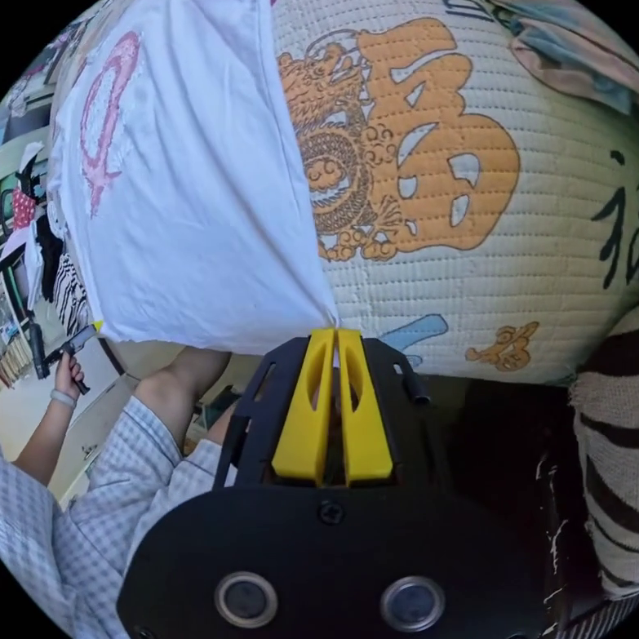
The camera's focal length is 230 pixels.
The real-world distance between pixel column 269, row 314 and pixel column 166, row 318 is approximately 18.5 cm.
The actual distance between pixel column 210, row 197 and pixel column 265, row 222 is close to 5.7 cm.
Pixel column 416, row 221 has a depth from the camera of 12.0 cm.
The z-distance from the camera to pixel column 210, row 197 is 15.8 cm.
Seen from the camera, pixel column 189, row 153 lies at a depth of 14.4 cm.
From the lens, pixel column 166, row 318 is about 27.6 cm away.
From the viewpoint of this photo, pixel column 265, row 222 is 15.1 cm away.
From the viewpoint of this photo, pixel column 450, row 219 is 11.1 cm away.
